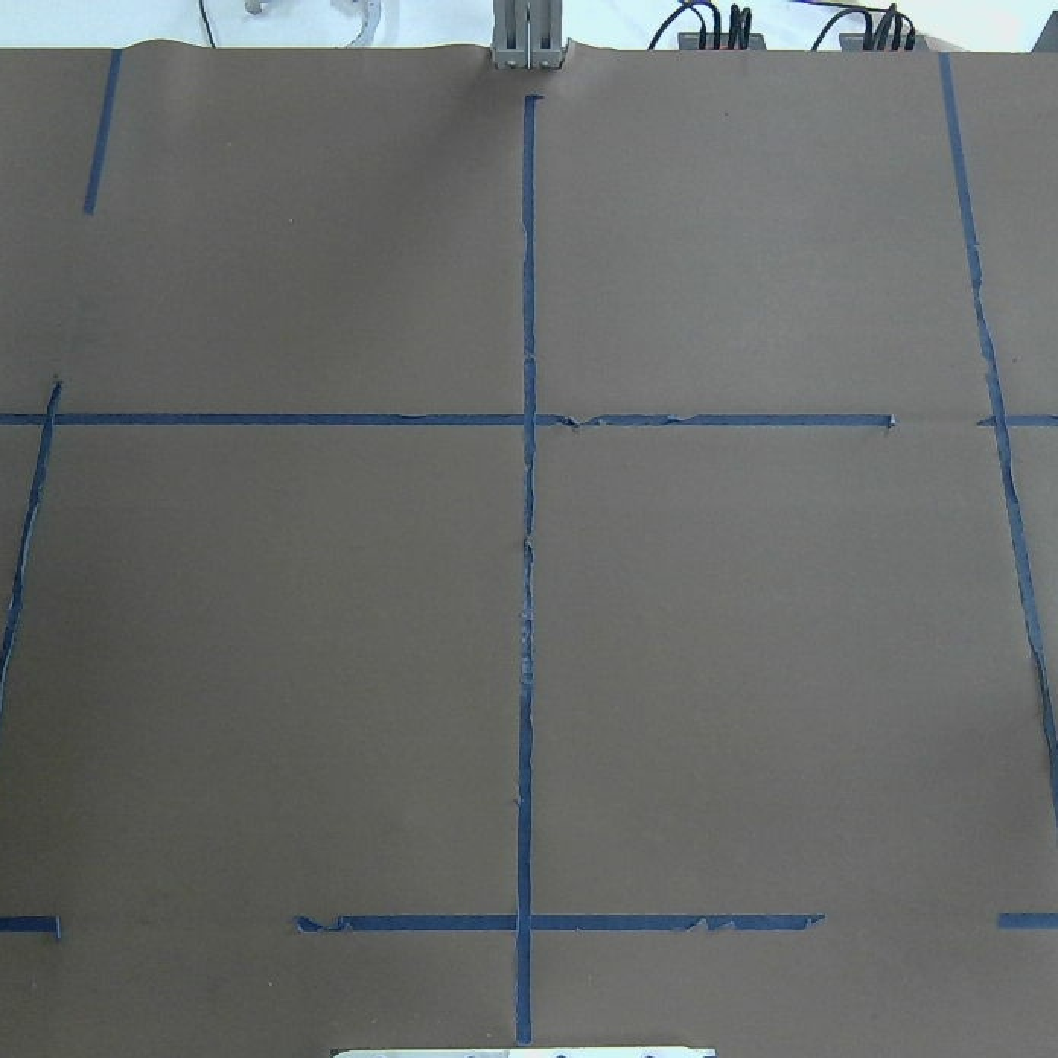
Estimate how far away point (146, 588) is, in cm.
84.3
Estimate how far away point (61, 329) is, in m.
0.927
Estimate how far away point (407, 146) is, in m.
0.991
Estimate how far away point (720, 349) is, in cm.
92.4
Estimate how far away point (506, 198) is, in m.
0.978
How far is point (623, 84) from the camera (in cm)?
102.5
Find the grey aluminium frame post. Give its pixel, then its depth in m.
(525, 34), 0.994 m
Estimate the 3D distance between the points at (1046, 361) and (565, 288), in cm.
42.4
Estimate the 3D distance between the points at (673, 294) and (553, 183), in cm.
16.1
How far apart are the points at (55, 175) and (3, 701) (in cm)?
49.2
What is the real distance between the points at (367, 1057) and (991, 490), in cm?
64.2
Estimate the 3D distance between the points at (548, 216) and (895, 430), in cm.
36.4
